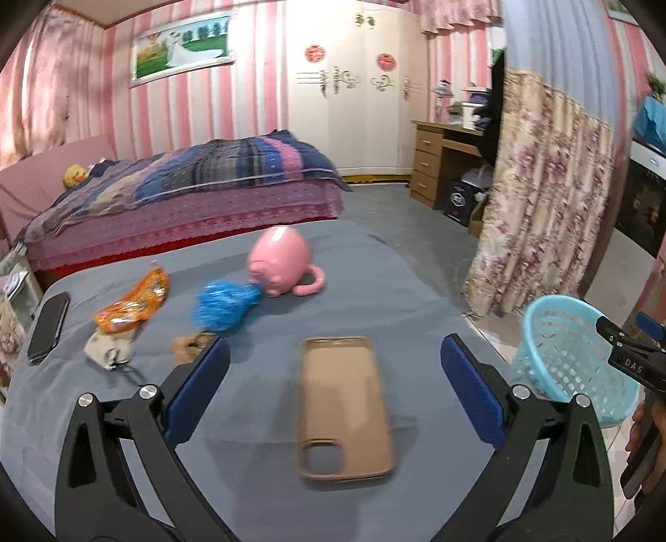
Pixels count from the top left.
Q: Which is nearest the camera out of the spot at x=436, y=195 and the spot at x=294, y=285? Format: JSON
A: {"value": "spot at x=294, y=285"}
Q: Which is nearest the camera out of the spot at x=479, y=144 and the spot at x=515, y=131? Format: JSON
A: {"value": "spot at x=515, y=131"}
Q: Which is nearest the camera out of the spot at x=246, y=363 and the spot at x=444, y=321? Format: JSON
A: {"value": "spot at x=246, y=363"}
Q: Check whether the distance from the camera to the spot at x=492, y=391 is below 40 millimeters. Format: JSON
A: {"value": false}
